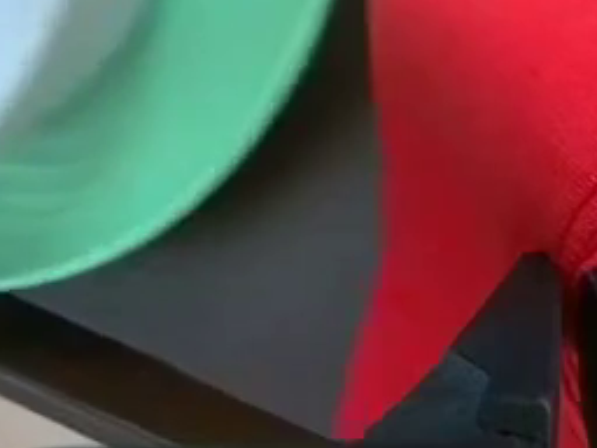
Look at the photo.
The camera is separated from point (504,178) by 4.3 inches.
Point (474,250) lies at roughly 4.8 inches from the camera.
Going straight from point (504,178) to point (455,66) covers 0.8 inches.
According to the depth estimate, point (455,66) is 4.6 inches from the camera.
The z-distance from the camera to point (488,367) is 2.7 inches.
